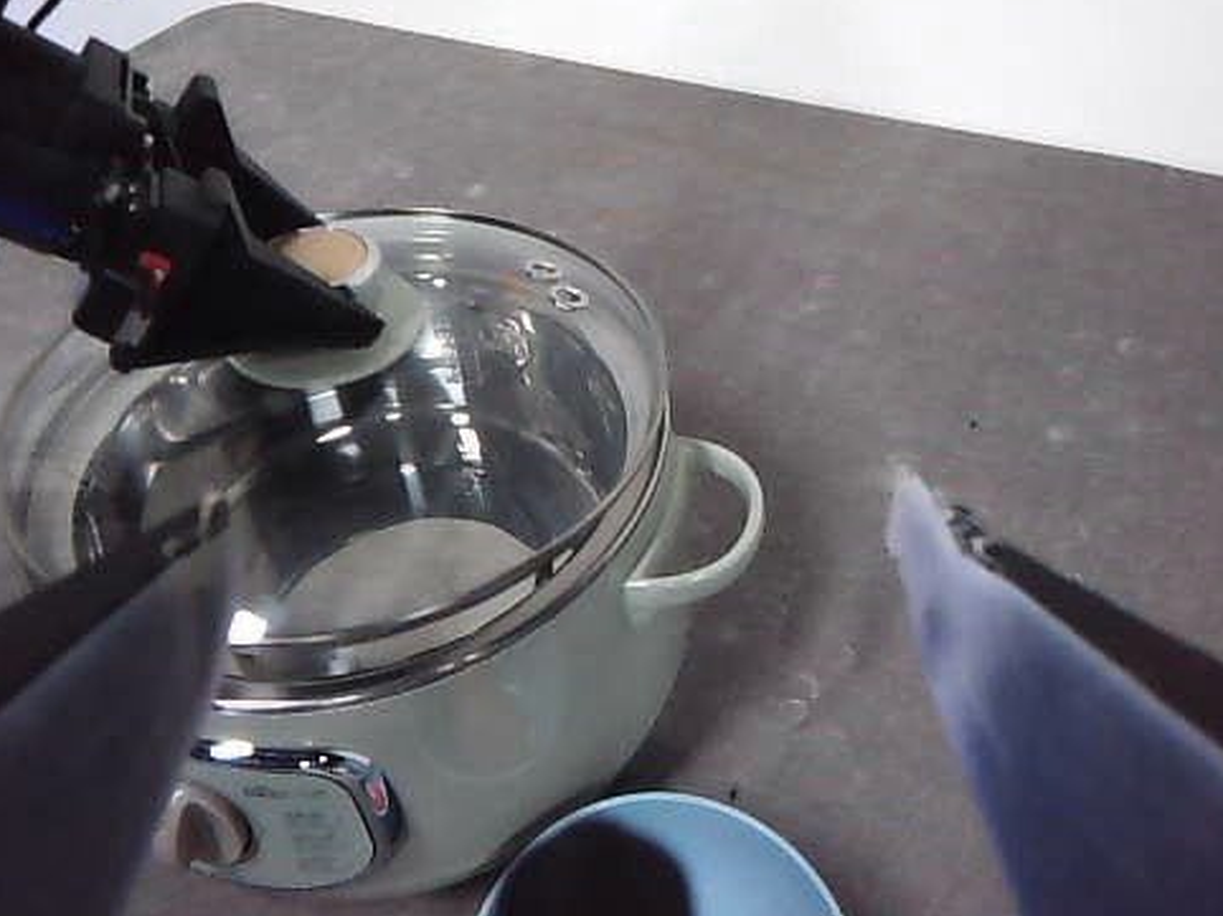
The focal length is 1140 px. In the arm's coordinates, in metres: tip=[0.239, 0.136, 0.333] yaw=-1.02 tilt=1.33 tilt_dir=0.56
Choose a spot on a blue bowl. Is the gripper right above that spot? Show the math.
Blue bowl: at (648, 853)
Spot straight below the gripper: below the picture
Offset right in the picture ≈ 0.017 m
Offset up in the picture ≈ 0.117 m
Picture right, in the arm's axes = (cos(yaw), sin(yaw)) = (cos(-1.02), sin(-1.02)) = (0.523, -0.852)
Picture up, in the arm's axes = (-sin(yaw), cos(yaw)) = (0.852, 0.523)
Move = offset right × picture right + offset up × picture up = 0.017 × (0.523, -0.852) + 0.117 × (0.852, 0.523) = (0.109, 0.047) m
Goal = tip + move = (0.239, 0.136) + (0.109, 0.047) = (0.348, 0.183) m
Distance to move = √(0.109² + 0.047²) = 0.119 m
Lined up (within 0.02 m)? 0.119 ≥ 0.02, so no
